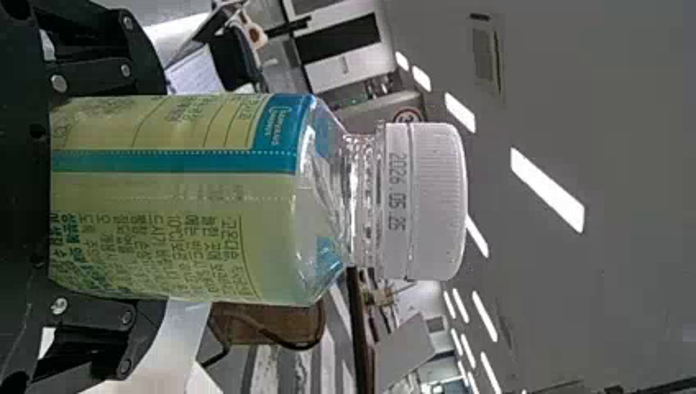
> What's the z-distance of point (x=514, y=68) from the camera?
roughly 338 centimetres
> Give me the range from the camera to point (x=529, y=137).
roughly 347 centimetres
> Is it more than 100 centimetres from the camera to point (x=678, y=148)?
yes
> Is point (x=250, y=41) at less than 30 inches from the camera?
no
